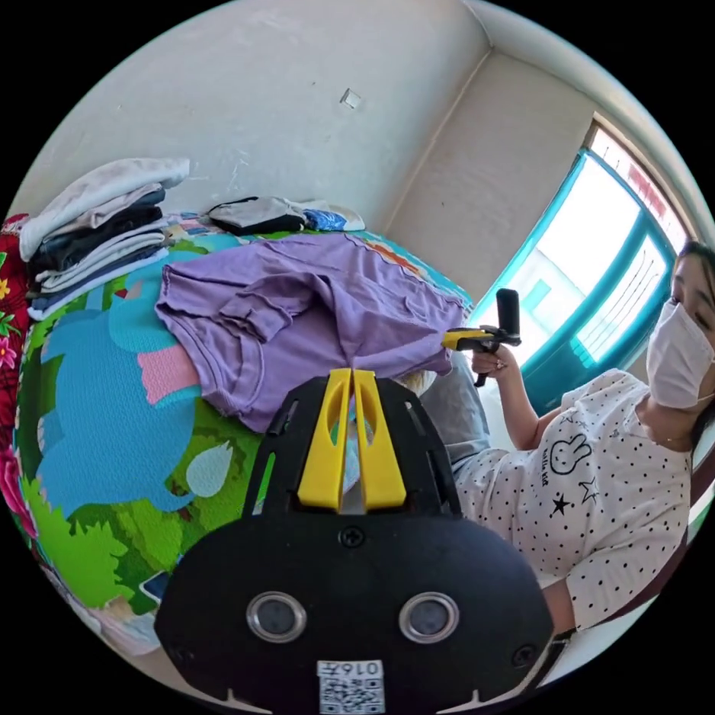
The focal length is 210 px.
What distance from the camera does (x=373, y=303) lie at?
475 millimetres

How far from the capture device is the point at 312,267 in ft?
1.712

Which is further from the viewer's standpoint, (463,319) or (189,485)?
(463,319)

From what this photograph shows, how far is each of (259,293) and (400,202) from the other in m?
1.942

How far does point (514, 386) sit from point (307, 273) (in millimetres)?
481

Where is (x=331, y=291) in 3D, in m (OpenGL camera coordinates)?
(-0.047, 0.118, -0.372)

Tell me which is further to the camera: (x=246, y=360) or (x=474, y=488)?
(x=474, y=488)

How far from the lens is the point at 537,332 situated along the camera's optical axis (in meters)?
1.648

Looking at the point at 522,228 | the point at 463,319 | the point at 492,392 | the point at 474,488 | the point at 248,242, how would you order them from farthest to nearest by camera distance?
the point at 492,392 > the point at 522,228 > the point at 463,319 > the point at 248,242 > the point at 474,488

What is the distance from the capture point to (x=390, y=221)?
70.63 inches

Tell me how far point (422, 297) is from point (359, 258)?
0.242 m

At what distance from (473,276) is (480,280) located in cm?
7.1

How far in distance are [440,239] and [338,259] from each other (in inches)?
58.01

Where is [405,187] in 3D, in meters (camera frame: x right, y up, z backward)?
(0.430, 1.517, -1.548)

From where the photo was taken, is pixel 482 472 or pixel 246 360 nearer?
pixel 246 360

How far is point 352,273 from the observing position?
1.831 ft

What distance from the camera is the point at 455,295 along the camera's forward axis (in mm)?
825

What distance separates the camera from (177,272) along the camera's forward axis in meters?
0.323

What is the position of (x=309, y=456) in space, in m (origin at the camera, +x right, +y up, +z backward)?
(-0.017, -0.036, -0.071)

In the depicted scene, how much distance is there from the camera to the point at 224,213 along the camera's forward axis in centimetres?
58.0

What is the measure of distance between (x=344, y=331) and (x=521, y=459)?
421 mm

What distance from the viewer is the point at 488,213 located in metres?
1.319

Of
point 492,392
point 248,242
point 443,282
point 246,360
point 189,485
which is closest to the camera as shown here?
point 189,485
